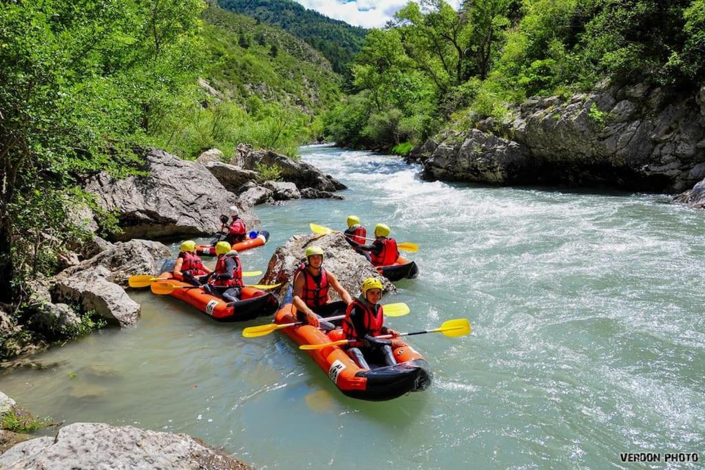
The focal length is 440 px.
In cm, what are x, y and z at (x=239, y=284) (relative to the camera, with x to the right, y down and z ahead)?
(-185, 81, 726)

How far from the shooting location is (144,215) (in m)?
10.6

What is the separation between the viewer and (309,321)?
5.62m

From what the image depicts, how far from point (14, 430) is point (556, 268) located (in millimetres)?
7878

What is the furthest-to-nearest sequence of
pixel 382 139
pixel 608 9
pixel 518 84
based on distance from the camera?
pixel 382 139 → pixel 518 84 → pixel 608 9

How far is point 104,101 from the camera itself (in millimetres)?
6168

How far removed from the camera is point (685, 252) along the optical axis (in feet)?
26.9

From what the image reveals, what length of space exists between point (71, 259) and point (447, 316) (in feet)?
22.6

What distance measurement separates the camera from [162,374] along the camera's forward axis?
5023 millimetres

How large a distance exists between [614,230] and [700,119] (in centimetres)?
527

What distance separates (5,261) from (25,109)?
2.07 meters

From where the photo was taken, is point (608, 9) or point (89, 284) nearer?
point (89, 284)

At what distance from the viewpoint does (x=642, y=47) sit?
12.8 meters

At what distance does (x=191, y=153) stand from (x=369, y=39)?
21350 mm

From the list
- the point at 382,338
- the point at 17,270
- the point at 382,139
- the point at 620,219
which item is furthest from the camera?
the point at 382,139

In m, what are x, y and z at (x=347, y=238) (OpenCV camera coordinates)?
(-0.10, 0.07, 8.77)

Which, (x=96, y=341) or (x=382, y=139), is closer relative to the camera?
(x=96, y=341)

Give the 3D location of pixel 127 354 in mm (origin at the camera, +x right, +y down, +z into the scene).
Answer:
(-2784, 1479, 5453)

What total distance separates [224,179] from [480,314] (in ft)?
43.0

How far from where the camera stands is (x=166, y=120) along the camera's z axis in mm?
15711

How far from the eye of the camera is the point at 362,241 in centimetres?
893

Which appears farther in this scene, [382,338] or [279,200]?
[279,200]

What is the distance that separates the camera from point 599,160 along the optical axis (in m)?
14.3
